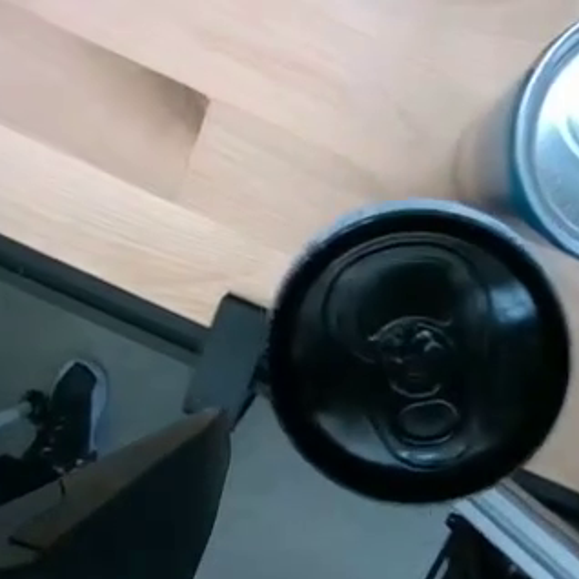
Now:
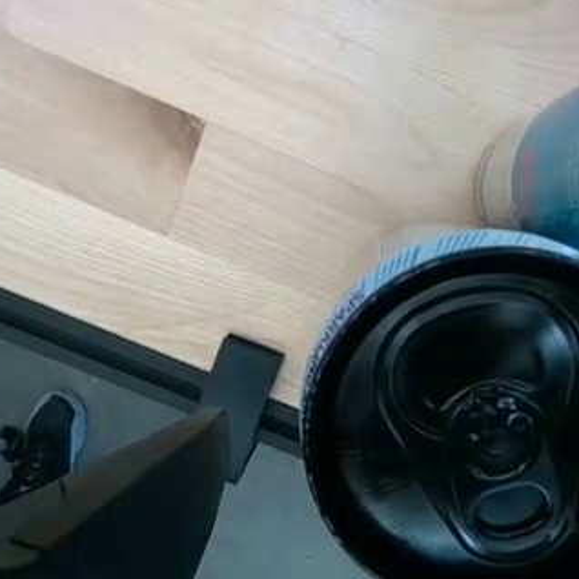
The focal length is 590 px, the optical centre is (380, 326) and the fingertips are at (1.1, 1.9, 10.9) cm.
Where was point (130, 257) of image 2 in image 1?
[140, 221]
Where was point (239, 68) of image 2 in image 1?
[242, 50]
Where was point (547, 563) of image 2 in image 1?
[457, 469]
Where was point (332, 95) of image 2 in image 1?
[326, 76]
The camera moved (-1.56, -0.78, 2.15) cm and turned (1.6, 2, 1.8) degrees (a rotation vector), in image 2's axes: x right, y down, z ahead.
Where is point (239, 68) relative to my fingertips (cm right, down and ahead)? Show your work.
In image 1: (242, 50)
Lens distortion: small
Corrected for the turn = (242, 50) rotated by (-1.6, -2, -1.8) degrees = (214, 72)
Disparity in x = 214 - 239 = -25 px
Pixels from centre = 214 - 380 = -166 px
Depth = (focal length * move right - pixels from centre * move ahead) / disparity = (590 * (-1.56) - (-166) * 2.15) / (-25) = (-920.4 - (-356.9)) / (-25) = -563.5 / (-25) = 22.5 cm
Right of the camera = (x - centre x) * depth / focal length = (239 - 380) * 22.5 / 590 = -5.4 cm
Down from the camera = (y - centre y) * depth / focal length = (68 - 326) * 22.5 / 590 = -9.8 cm
From the fingertips = (right, down, depth) - fingertips = (-5.4, -9.8, 22.5) - (1.1, 1.9, 10.9) = (-6.5, -11.7, 11.6) cm
Between the fingers? no
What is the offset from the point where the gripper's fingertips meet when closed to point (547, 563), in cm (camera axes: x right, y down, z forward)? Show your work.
In image 1: (457, 469)
Lens distortion: small
Corrected for the turn = (457, 469) rotated by (-1.6, -2, -1.8) degrees = (441, 484)
Disparity in x = 441 - 547 = -106 px
Pixels from centre = 441 - 380 = 61 px
Depth = (focal length * move right - pixels from centre * move ahead) / disparity = (590 * (-1.56) - 61 * 2.15) / (-106) = (-920.4 - 131.15) / (-106) = -1051.55 / (-106) = 9.9 cm
Right of the camera = (x - centre x) * depth / focal length = (547 - 380) * 9.9 / 590 = 2.8 cm
Down from the camera = (y - centre y) * depth / focal length = (563 - 326) * 9.9 / 590 = 4.0 cm
From the fingertips = (right, down, depth) - fingertips = (2.8, 4.0, 9.9) - (1.1, 1.9, 10.9) = (1.7, 2.1, -1.0) cm
Between the fingers? maybe
